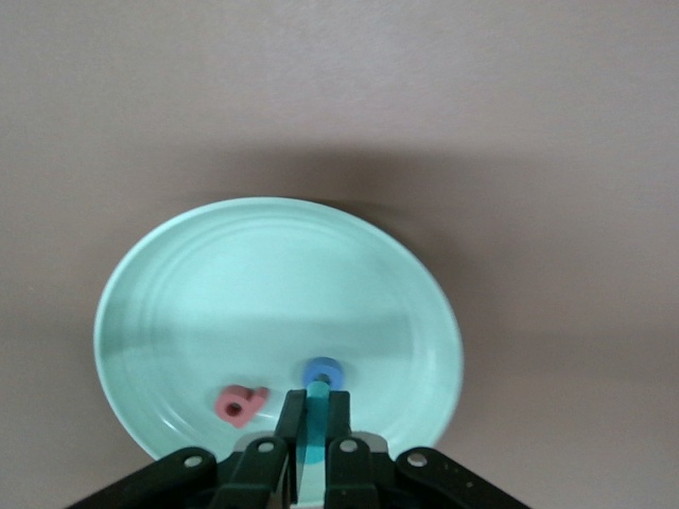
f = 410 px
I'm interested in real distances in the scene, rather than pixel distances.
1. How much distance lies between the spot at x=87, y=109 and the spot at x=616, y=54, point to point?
It comes to 25.4 centimetres.
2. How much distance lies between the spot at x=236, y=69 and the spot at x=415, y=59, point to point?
It comes to 8.4 centimetres.
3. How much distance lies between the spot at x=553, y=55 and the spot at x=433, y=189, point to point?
It comes to 8.1 centimetres.
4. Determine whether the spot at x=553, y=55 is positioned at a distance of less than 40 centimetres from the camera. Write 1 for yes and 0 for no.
1
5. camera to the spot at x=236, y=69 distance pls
Somewhere near 19.4 centimetres.
